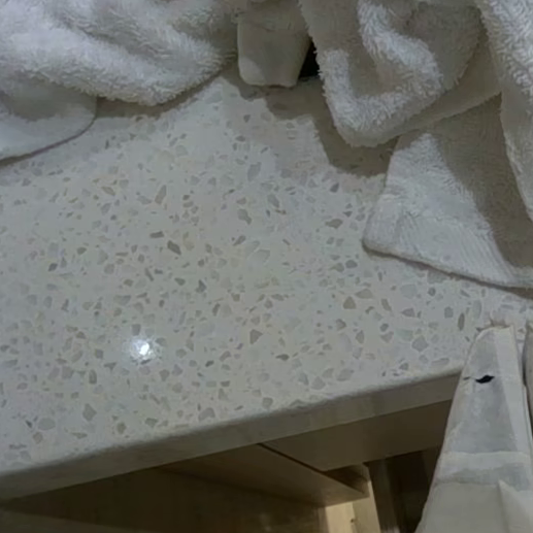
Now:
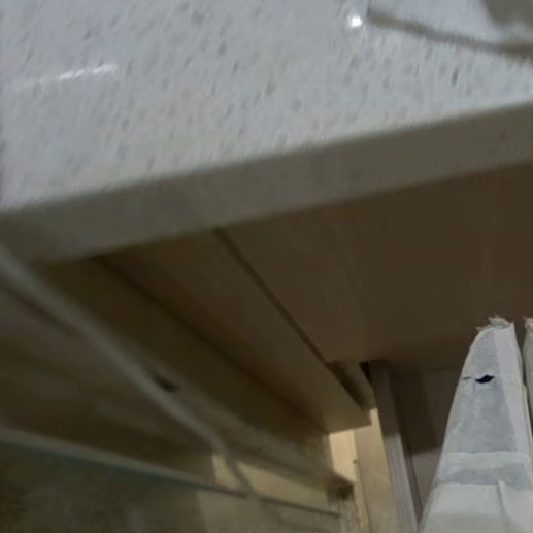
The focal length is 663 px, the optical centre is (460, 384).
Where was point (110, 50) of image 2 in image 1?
[76, 285]
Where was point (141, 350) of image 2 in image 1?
[121, 530]
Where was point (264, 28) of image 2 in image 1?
[247, 260]
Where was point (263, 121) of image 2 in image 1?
[247, 375]
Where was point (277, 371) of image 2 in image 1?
[270, 480]
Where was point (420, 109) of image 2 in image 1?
[423, 362]
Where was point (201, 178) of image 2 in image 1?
[178, 438]
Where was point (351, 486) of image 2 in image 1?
out of view
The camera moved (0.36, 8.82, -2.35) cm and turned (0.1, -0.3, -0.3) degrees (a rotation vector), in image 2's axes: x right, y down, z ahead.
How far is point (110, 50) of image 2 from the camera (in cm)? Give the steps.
In image 1: (76, 285)
Lens distortion: too large to triangulate
Estimated depth ≈ 23.4 cm
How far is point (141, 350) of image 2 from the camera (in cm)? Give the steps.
In image 1: (121, 530)
Lens distortion: small
Corrected for the turn = (121, 530) rotated by (-0.1, 0.3, 0.3) degrees = (124, 529)
Shift in y = 529 - 350 = 179 px
Pixels from centre = 529 - 384 = 145 px
Depth = (focal length × move down - pixels from centre × move ahead) / shift = (663 × 8.82 - 145 × (-2.35)) / 179 = (5847.66 - (-340.75)) / 179 = 6188.41 / 179 = 34.6 cm
